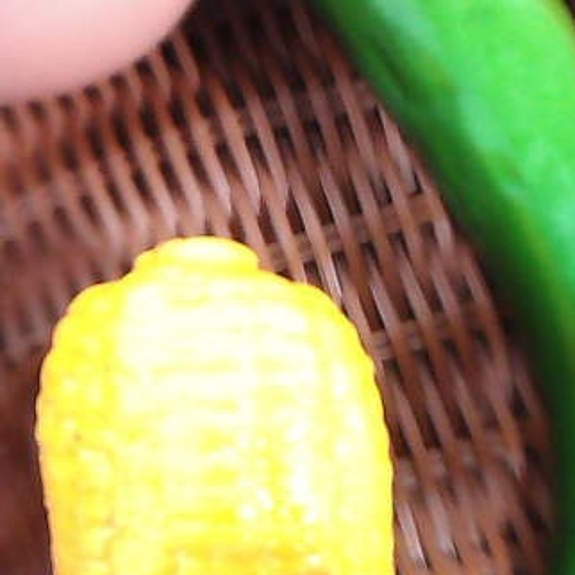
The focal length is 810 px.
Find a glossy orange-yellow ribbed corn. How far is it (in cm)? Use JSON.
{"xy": [215, 563], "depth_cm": 8.7}
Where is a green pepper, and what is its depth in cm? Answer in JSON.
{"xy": [536, 275], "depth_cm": 12.6}
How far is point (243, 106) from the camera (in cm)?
15.0
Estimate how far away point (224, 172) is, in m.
0.15
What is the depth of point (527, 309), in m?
0.13
